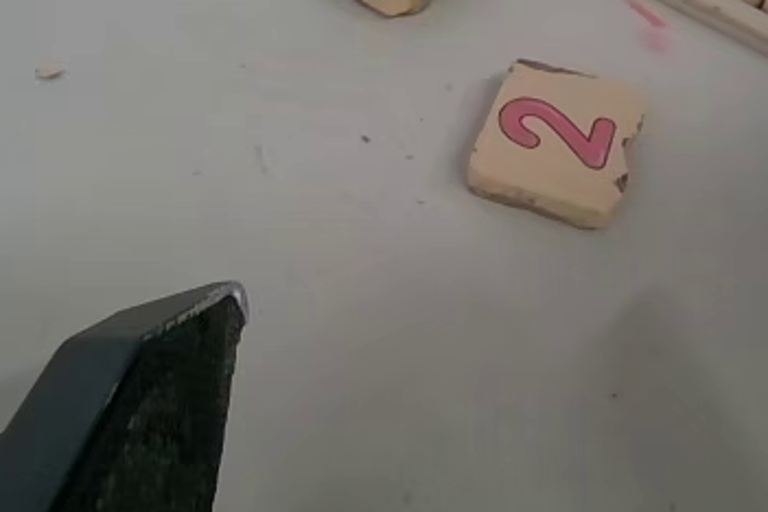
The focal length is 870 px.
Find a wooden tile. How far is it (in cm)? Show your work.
Position in the image: (559, 130)
Opposite edges: (486, 119), (626, 163)
Size in pixels = sqrt((626 - 486)**2 + (163 - 119)**2) = 147 px
Actual size ~ 2.6 cm
Depth = focal length * actual size / size in pixels = 870 * 2.6 / 147 = 15.4 cm
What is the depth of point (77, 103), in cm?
15.0
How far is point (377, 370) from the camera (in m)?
0.123
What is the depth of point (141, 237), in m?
0.132
